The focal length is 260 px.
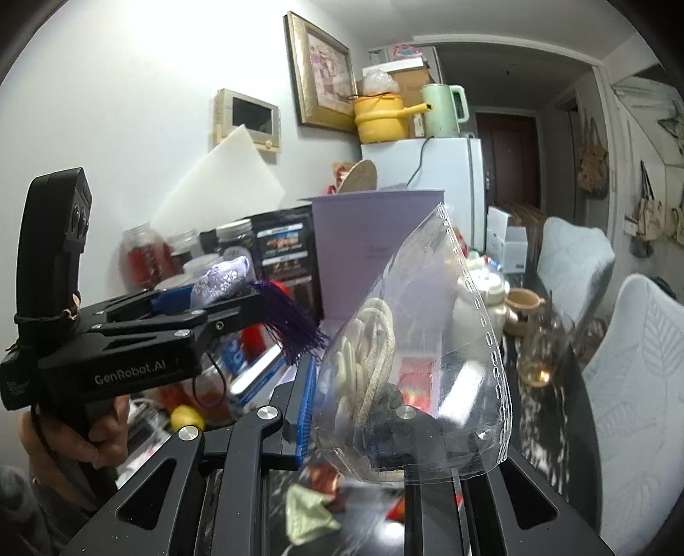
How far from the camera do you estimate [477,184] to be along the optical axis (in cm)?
86.5

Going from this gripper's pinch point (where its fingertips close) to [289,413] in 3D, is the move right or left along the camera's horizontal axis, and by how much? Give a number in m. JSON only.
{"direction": "left", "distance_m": 0.017}

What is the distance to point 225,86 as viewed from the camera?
0.469 meters

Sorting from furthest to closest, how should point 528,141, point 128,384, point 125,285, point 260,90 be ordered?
point 528,141
point 260,90
point 125,285
point 128,384

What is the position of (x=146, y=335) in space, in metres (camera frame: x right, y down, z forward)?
(-0.079, 0.018, 0.088)

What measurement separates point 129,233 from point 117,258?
61mm

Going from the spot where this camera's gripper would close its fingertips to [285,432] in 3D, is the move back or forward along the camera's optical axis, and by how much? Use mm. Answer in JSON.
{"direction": "back", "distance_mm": 55}

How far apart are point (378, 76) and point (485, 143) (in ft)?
9.951

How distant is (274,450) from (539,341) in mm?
402

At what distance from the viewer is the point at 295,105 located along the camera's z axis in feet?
2.351

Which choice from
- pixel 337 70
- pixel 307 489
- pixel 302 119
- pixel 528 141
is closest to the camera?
pixel 307 489

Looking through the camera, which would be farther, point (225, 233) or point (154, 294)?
point (225, 233)

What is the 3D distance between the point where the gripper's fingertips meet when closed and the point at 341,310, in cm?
36.6

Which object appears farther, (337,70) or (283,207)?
(337,70)

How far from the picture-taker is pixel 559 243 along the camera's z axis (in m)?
0.587

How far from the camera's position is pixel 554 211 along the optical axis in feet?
7.812

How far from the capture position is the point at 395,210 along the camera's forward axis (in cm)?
39.4

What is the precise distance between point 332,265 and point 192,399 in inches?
12.78

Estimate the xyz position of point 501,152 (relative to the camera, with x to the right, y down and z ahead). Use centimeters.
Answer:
(227.1, -191.9, 272.4)

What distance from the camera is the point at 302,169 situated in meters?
0.810

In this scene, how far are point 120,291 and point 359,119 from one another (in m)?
1.035

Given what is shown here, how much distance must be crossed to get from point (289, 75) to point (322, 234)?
671 mm

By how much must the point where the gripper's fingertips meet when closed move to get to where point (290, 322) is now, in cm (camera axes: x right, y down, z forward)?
(-3.0, -1.8, 3.2)

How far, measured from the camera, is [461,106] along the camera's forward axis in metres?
0.784

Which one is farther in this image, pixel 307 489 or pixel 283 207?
pixel 283 207

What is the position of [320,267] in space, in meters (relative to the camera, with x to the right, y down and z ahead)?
(-0.029, -0.044, 0.479)

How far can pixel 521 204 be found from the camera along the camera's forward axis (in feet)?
4.121
